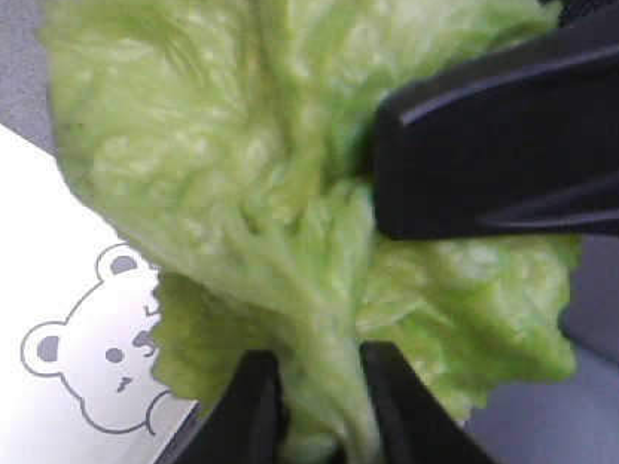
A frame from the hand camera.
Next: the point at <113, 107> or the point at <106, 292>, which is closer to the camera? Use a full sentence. Checking the point at <113, 107> against the point at <106, 292>, the one with less depth is the point at <113, 107>.
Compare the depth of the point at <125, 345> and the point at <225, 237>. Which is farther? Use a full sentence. Comparing how far the point at <125, 345> and the point at <225, 237> are from the camera, the farther is the point at <125, 345>.
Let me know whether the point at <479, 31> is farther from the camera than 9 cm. yes
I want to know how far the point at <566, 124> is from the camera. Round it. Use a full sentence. Along the camera's viewing axis, the point at <566, 124> is 12 cm out.
